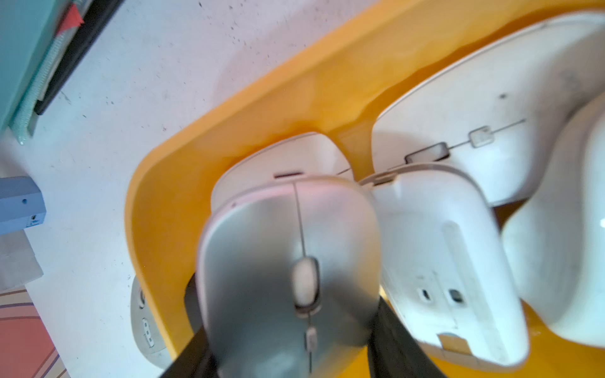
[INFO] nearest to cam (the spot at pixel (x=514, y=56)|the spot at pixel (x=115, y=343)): spot at pixel (x=514, y=56)
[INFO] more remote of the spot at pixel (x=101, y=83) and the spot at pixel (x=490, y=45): spot at pixel (x=101, y=83)
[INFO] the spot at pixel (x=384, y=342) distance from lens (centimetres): 7.1
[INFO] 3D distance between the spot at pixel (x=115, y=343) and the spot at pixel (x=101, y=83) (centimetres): 29.8
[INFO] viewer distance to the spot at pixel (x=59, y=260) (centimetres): 28.2
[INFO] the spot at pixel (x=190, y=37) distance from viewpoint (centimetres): 15.3
